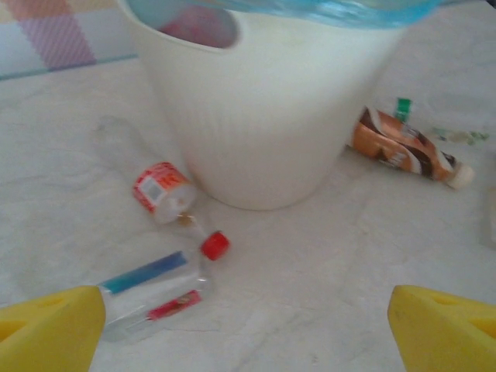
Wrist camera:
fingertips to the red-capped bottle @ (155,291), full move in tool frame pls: Left: 3.5 inches; down: 6.0 inches; forward: 6.2 inches
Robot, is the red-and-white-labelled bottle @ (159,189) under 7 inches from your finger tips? No
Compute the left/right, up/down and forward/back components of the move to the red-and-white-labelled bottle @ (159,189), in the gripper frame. Left: 3.7 inches; down: 3.2 inches; forward: 9.4 inches
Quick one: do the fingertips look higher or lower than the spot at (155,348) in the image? Higher
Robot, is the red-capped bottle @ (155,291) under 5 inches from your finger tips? No
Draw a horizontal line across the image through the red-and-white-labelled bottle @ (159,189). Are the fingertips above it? No
